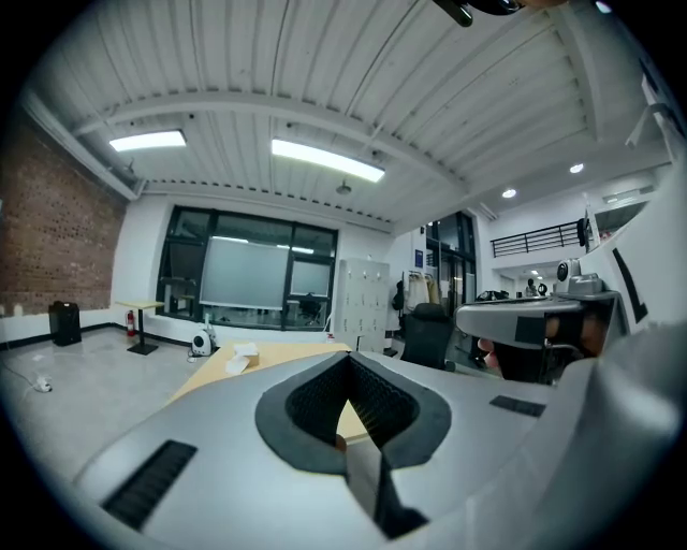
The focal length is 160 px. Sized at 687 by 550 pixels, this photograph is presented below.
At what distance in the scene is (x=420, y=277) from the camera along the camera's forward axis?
11.229 feet

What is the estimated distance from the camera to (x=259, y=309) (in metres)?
2.781

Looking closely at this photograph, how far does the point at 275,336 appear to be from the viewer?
2.658 m

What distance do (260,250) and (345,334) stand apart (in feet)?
7.060

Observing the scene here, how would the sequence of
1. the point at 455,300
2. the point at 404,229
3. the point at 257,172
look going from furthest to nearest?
the point at 455,300
the point at 404,229
the point at 257,172

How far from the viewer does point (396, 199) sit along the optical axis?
8.337 feet

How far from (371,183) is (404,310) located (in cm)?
260.2

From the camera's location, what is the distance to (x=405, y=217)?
312.9cm

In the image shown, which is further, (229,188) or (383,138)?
(229,188)

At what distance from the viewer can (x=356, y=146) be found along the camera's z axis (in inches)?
61.27

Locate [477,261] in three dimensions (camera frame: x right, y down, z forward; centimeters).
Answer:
(525.7, -47.2, 540.4)

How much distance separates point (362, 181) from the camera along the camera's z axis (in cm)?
217.2

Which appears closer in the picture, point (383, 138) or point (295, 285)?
point (383, 138)

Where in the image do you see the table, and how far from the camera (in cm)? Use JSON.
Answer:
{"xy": [268, 353], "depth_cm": 94.5}

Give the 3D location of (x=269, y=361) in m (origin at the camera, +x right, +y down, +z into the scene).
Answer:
(-0.446, 0.524, 0.842)

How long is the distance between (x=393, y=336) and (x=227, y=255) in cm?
370.5

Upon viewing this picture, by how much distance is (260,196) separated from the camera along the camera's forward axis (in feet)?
8.196

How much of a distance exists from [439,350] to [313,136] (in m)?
2.544
